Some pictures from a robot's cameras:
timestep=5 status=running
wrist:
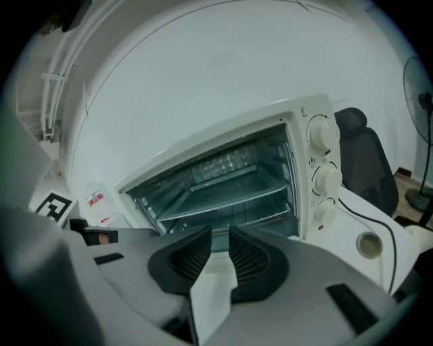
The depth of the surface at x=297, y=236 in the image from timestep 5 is 16 cm.
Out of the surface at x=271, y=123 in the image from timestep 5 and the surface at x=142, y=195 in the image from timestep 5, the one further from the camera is the surface at x=142, y=195 in the image from timestep 5.
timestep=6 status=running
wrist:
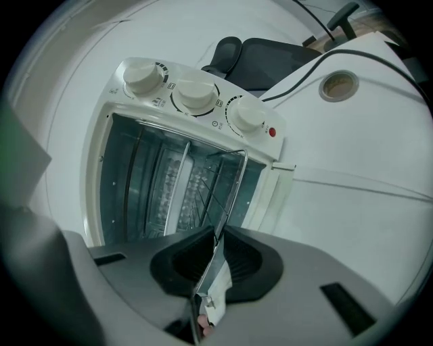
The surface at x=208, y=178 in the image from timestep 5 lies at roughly 41 cm from the camera.
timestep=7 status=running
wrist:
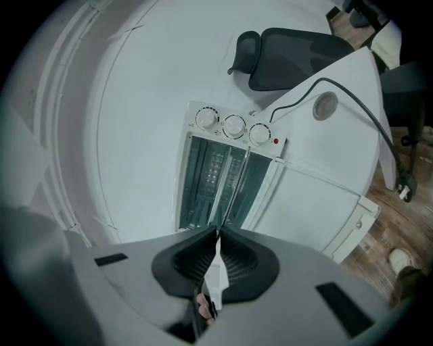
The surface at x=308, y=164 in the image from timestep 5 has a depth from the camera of 11 cm.
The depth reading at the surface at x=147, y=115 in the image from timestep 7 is 57 cm.
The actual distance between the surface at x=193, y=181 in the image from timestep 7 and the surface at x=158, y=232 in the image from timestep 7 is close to 98 cm.
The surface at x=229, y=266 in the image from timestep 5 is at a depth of 17 cm.
